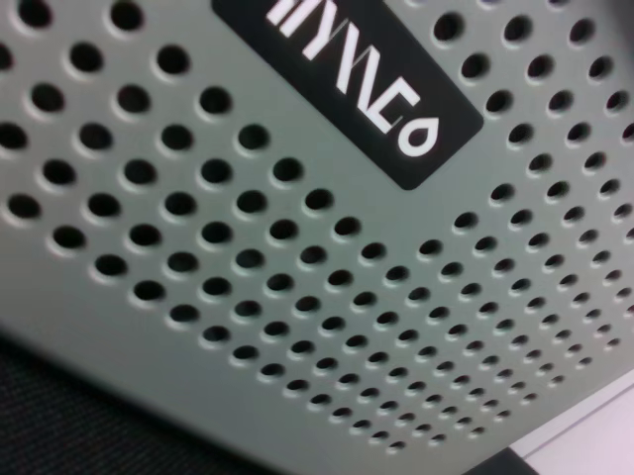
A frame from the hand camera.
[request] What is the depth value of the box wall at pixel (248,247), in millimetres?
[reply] 129
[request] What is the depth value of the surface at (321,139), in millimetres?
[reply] 120
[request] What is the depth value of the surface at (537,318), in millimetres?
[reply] 167
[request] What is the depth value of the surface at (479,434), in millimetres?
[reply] 194
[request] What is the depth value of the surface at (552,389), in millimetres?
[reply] 190
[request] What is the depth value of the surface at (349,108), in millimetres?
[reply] 117
